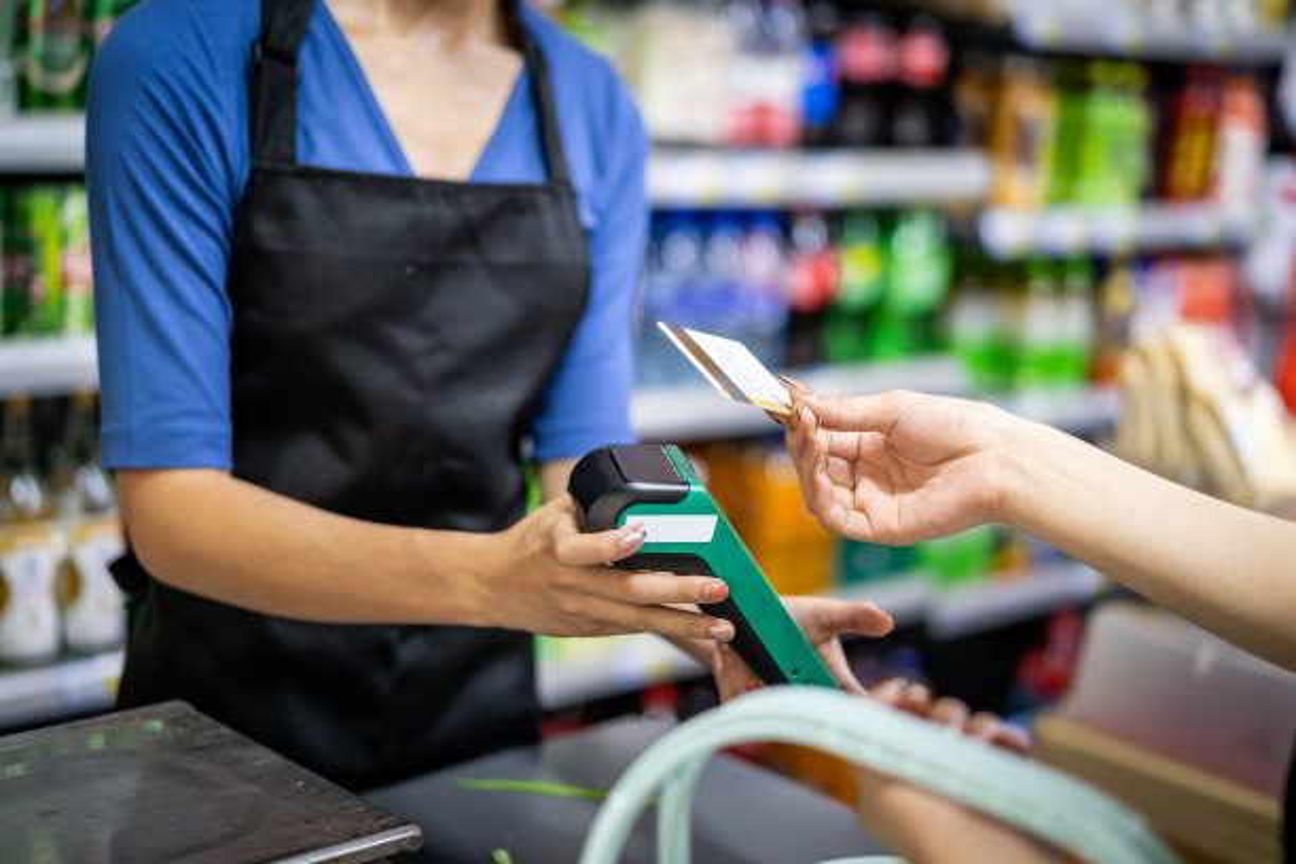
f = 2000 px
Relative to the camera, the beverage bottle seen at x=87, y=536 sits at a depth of 70.1 in.
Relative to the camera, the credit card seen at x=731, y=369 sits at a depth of 44.1 in.
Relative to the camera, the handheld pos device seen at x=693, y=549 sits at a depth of 43.7 in.
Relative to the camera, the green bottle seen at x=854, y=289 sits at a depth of 96.2 in.
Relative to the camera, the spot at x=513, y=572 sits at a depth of 46.6 in.
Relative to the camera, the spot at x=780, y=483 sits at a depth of 92.2 in.
